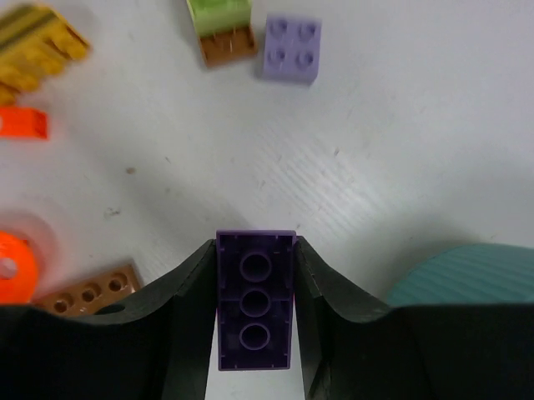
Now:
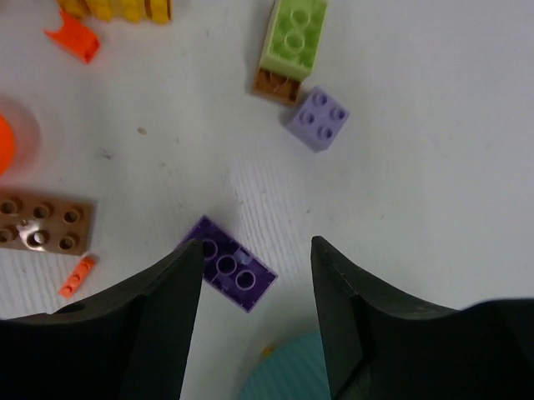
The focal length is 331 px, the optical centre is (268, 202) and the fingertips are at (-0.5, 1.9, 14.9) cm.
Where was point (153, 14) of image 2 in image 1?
[67, 52]
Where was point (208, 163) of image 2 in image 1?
[208, 164]
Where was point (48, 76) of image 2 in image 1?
[22, 171]
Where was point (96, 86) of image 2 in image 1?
[67, 154]
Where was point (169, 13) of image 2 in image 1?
[82, 41]
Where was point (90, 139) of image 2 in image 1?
[91, 205]
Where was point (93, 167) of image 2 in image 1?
[109, 229]
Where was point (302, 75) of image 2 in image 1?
[245, 14]
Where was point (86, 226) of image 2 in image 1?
[134, 285]
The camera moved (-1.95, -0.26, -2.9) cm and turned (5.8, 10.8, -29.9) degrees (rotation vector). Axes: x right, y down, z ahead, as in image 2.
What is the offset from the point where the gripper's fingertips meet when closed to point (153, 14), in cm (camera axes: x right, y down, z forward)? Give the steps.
In image 1: (67, 52)
Lens distortion: small
Corrected for the turn = (67, 52) rotated by (-5.8, -10.8, 29.9) degrees = (94, -24)
Shift in x = 94 - 153 = -59 px
Pixels from centre = 94 - 268 = -174 px
Depth = (focal length * move right - pixels from centre * move ahead) / shift = (331 * (-1.95) - (-174) * (-2.9)) / (-59) = (-645.45 - 504.6) / (-59) = -1150.05 / (-59) = 19.5 cm
Right of the camera: about -6.9 cm
Down from the camera: about -11.2 cm
Offset = (right, down, depth) - fingertips = (-6.9, -11.2, 19.5) - (-0.5, 1.9, 14.9) = (-6.4, -13.1, 4.6) cm
Between the fingers? no
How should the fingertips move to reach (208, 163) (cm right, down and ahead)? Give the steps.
In image 1: (208, 164)
Lens distortion: small
Corrected for the turn = (208, 164) rotated by (-5.8, -10.8, 29.9) degrees = (164, 153)
Shift in x = 164 - 208 = -44 px
Pixels from centre = 164 - 268 = -104 px
Depth = (focal length * move right - pixels from centre * move ahead) / shift = (331 * (-1.95) - (-104) * (-2.9)) / (-44) = (-645.45 - 301.6) / (-44) = -947.05 / (-44) = 21.5 cm
Right of the camera = (x - centre x) * depth / focal length = (208 - 268) * 21.5 / 331 = -3.9 cm
Down from the camera = (y - centre y) * depth / focal length = (163 - 202) * 21.5 / 331 = -2.5 cm
Offset = (right, down, depth) - fingertips = (-3.9, -2.5, 21.5) - (-0.5, 1.9, 14.9) = (-3.4, -4.4, 6.6) cm
Between the fingers? no
